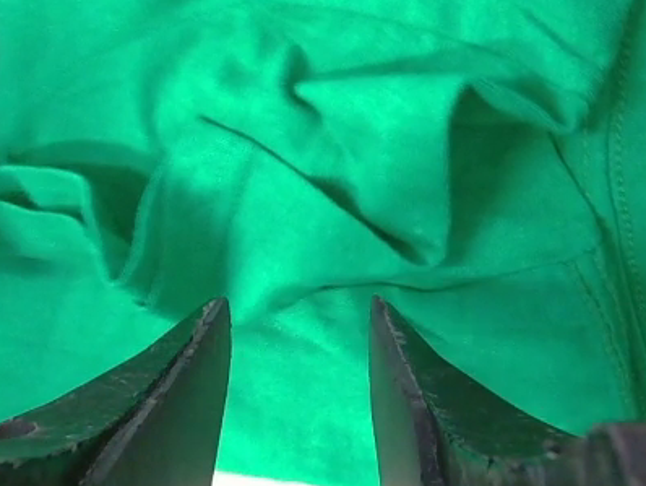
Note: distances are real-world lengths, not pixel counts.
[INFO] pixel (x=439, y=322) ↔ pixel (x=585, y=91) distance: 0.071 m
[INFO] pixel (x=210, y=386) ↔ pixel (x=474, y=293) distance: 0.079 m
[INFO] pixel (x=523, y=397) ↔ pixel (x=77, y=177) distance: 0.143 m
